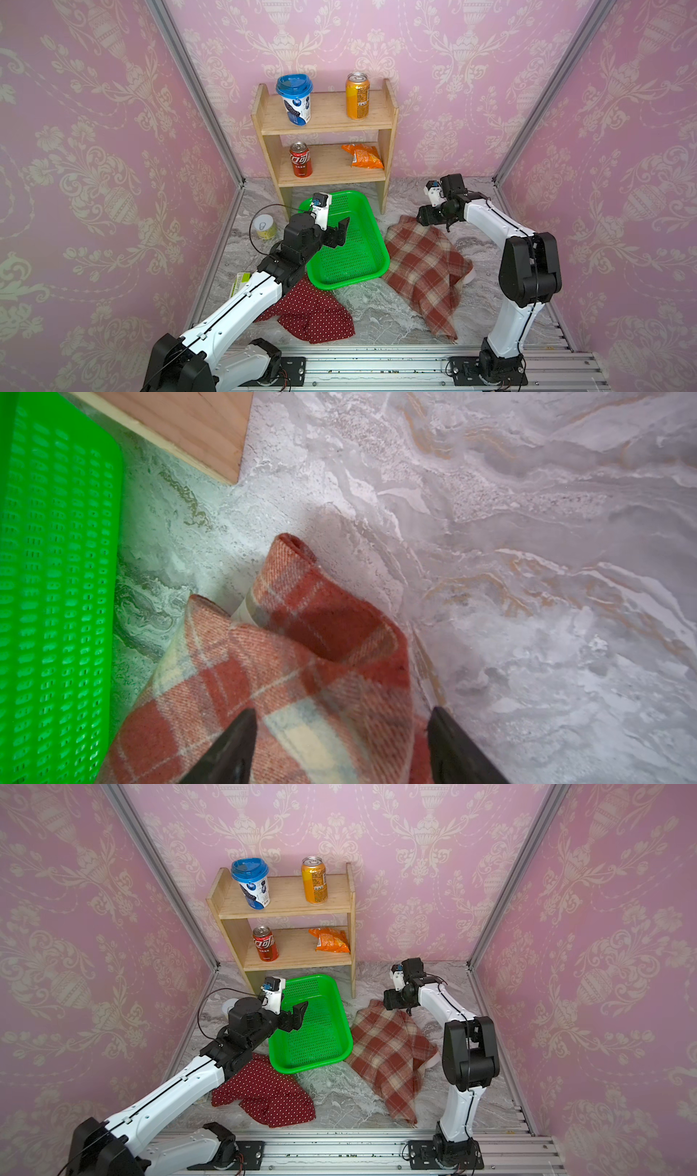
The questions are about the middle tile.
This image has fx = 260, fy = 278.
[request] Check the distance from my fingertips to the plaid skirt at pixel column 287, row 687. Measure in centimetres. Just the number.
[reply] 5.6
